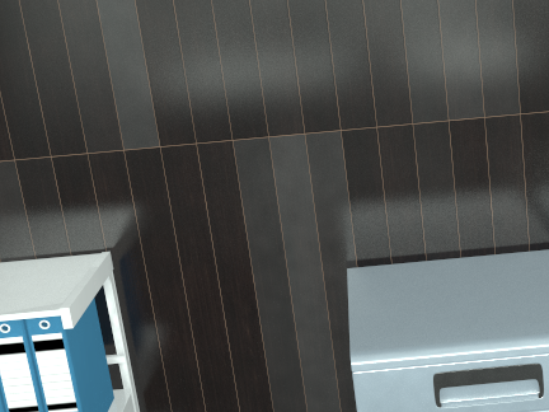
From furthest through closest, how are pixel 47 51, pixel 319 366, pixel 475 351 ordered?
pixel 319 366 > pixel 47 51 > pixel 475 351

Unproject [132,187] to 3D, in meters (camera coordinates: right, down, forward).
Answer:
(-0.30, -0.04, 2.46)

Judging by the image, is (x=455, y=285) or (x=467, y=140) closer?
(x=455, y=285)

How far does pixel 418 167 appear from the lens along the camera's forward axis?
94.9 inches

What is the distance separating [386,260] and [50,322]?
0.73 metres

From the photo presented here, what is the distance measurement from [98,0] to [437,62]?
2.32 ft

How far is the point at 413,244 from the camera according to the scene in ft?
8.07

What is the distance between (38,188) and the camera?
97.2 inches

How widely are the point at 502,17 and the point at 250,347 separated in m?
0.91

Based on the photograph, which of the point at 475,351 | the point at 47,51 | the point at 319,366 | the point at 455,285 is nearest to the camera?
the point at 475,351

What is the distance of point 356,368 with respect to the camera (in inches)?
75.9

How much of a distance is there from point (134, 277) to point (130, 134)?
32 centimetres

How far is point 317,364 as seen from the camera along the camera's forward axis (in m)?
2.55

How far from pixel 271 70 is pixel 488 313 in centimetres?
70

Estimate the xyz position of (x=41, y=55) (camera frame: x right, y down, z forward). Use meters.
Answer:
(-0.48, -0.31, 2.39)

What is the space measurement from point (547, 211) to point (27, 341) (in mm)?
1114

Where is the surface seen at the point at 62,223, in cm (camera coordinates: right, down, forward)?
(-45, 4, 249)

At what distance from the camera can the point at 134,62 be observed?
94.0 inches

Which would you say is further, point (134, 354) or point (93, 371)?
point (134, 354)

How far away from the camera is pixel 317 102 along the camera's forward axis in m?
2.39

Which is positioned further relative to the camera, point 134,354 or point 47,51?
point 134,354

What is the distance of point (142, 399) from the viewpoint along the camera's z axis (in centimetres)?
260

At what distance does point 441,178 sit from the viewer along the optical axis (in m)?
2.42
